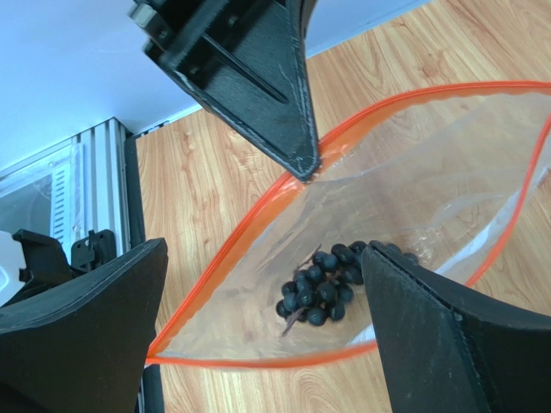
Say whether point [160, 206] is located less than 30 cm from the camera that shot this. Nope
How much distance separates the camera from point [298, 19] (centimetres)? Approx. 17.1 cm
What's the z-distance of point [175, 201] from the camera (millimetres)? Approx. 518 mm
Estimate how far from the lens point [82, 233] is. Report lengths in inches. Approx. 21.4 in
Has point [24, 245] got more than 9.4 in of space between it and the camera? Yep
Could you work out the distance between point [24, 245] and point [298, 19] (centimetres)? Approx. 35.9 cm
